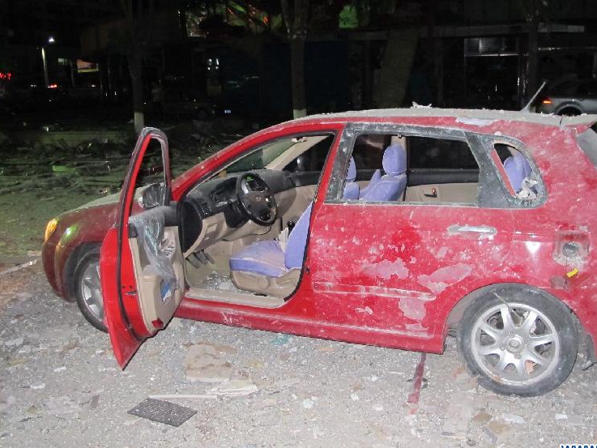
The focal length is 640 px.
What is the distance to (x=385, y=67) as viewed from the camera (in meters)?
16.5

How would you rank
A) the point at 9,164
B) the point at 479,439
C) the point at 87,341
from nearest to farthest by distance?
the point at 479,439 < the point at 87,341 < the point at 9,164

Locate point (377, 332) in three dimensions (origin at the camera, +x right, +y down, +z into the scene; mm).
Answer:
(507, 700, 4075)

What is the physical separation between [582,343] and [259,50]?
22.8m

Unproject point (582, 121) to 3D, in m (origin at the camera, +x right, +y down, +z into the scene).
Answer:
(1.73, -0.62, 3.82)

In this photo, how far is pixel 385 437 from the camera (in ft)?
11.7

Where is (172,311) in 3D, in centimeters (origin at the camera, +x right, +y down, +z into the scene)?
(-86, 60, 439)

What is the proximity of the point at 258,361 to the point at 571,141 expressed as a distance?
2.56 m

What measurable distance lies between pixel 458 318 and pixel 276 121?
18.7 metres

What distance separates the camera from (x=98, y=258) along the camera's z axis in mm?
5027

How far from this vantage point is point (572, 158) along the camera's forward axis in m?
3.63

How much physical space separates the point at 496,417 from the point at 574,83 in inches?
633

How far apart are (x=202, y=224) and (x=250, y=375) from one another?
4.19ft

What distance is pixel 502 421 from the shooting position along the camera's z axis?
367 centimetres

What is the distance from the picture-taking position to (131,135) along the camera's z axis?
1782cm

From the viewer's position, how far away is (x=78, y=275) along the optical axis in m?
5.07

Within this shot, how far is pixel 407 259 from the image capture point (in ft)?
12.7

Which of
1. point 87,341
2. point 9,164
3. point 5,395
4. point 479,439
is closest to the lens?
point 479,439

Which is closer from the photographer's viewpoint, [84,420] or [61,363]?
[84,420]

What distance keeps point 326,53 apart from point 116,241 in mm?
22643

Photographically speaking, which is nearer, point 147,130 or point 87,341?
point 147,130

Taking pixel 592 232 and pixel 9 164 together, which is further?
pixel 9 164

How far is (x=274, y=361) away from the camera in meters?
4.56
